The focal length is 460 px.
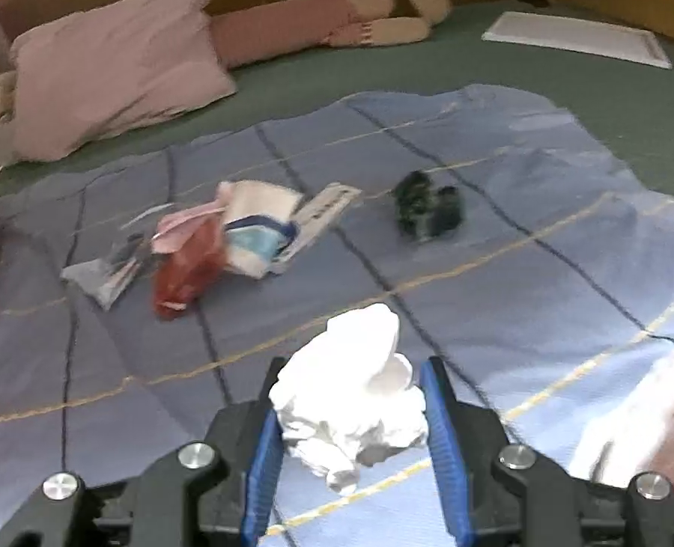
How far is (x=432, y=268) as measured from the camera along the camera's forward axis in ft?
1.385

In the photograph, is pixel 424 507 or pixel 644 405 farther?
pixel 424 507

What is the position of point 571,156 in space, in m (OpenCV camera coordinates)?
(0.305, -0.152, 0.531)

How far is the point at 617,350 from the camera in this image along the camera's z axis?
0.317m

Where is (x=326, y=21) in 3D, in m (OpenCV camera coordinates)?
(-0.033, -0.647, 1.056)

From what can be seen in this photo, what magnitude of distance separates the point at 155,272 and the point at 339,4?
0.938 metres

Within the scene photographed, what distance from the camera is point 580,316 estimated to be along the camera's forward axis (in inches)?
13.82

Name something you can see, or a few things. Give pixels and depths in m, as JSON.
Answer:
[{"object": "white tissue", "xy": [354, 399], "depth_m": 0.096}]

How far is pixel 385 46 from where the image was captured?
103.6cm

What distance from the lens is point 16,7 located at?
98.8 cm

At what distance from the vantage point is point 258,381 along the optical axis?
353mm

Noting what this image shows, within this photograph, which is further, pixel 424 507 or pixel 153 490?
pixel 424 507

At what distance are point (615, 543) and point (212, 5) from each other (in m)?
1.529

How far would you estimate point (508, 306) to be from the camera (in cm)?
37.4

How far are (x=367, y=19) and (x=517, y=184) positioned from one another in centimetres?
79.5

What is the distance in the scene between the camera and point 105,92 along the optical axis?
806mm

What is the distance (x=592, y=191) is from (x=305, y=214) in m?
0.334

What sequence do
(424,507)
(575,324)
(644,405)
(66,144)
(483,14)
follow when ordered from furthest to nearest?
1. (483,14)
2. (66,144)
3. (575,324)
4. (424,507)
5. (644,405)
